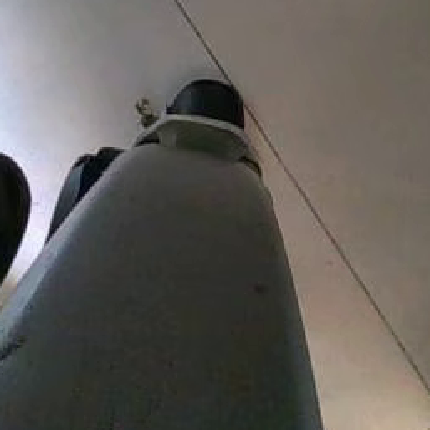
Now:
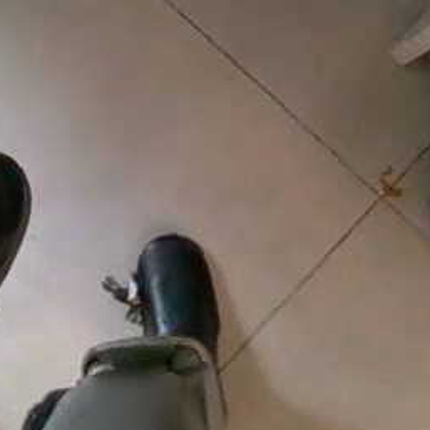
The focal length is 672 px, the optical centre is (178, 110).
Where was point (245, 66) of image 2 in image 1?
[351, 258]
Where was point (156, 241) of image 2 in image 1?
hidden
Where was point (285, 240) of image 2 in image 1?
out of view
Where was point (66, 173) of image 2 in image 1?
hidden
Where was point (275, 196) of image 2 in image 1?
[343, 392]
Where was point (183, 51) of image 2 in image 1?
[291, 226]
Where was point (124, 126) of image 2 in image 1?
hidden
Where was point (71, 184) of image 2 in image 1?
hidden
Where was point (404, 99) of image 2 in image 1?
out of view
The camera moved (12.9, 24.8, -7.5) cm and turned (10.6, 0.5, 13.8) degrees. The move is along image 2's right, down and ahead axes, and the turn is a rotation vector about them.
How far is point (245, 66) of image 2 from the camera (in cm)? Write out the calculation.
Match in image 1: (351, 258)
Lens distortion: small
With the camera's turn undone = (351, 258) rotated by (-10.6, -0.5, -13.8) degrees = (401, 345)
Parallax in y = 345 - 66 = 279 px
Pixels from centre = 345 - 110 = 235 px
Depth = (focal length * move down - pixels from centre * move ahead) / parallax = (672 * 24.8 - 235 * (-7.5)) / 279 = (16665.6 - (-1762.5)) / 279 = 18428.1 / 279 = 66.1 cm
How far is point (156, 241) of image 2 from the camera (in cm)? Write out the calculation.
Match in image 1: hidden, so can't triangulate
Depth by eye: about 64.8 cm
